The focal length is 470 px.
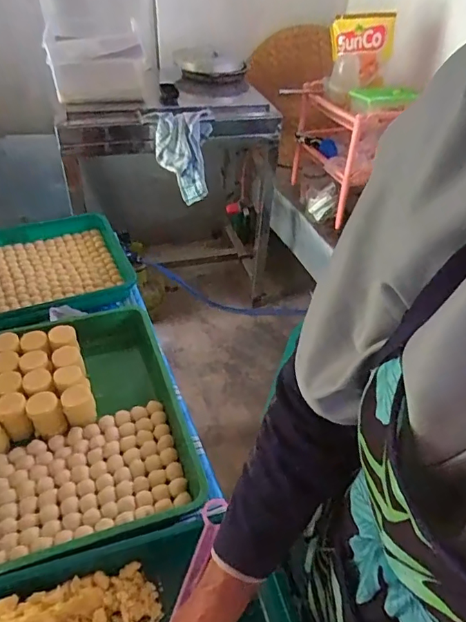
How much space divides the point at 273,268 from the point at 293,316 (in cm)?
22.7

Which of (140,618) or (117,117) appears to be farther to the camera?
(117,117)

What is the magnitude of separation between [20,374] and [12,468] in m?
0.12

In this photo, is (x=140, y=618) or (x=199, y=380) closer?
(x=140, y=618)

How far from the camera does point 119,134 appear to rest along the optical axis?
136.7 centimetres

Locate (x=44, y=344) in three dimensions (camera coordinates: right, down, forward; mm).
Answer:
(-262, 46, 648)

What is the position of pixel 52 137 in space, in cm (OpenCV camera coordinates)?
(-69.5, -66.8, 181.1)

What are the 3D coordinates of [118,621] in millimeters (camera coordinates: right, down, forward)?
(-109, 296, 438)

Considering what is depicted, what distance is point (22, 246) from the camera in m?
0.89

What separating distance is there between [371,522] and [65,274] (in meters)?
0.68

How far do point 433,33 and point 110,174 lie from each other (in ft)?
3.70

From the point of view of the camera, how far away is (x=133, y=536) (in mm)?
466

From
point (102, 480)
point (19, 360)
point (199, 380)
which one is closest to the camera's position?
point (102, 480)

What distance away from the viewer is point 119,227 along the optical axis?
1868 millimetres

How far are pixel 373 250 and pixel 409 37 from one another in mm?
1526

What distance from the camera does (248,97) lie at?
159.9 centimetres

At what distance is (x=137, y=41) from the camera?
4.368ft

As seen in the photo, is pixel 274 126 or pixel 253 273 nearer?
pixel 274 126

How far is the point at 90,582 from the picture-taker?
17.59 inches

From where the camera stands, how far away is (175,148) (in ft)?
4.40

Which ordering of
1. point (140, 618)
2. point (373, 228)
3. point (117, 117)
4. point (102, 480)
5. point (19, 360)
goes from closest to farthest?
point (373, 228)
point (140, 618)
point (102, 480)
point (19, 360)
point (117, 117)

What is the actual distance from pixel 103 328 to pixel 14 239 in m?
0.33

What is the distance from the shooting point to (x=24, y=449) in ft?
1.84
